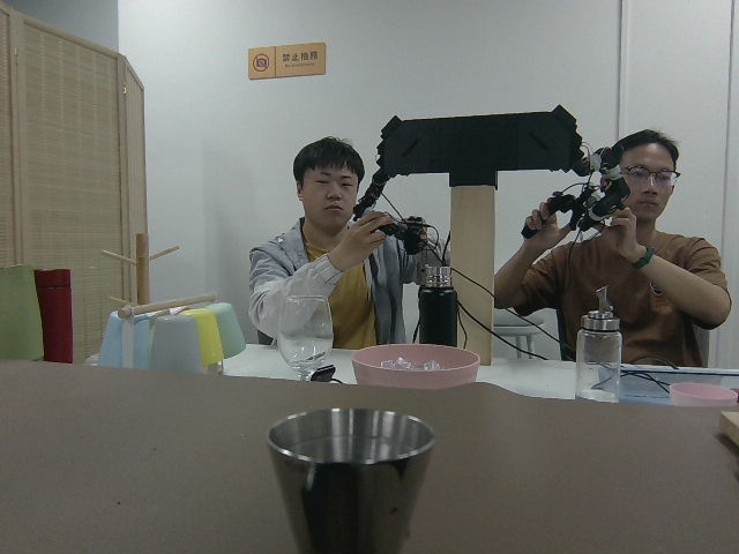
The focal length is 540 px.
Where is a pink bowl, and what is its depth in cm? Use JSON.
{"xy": [371, 369], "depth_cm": 75.1}
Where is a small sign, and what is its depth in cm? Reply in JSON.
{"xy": [291, 60], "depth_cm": 259.7}
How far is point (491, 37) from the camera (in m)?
2.390
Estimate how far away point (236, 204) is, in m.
2.701
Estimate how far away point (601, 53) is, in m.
2.291
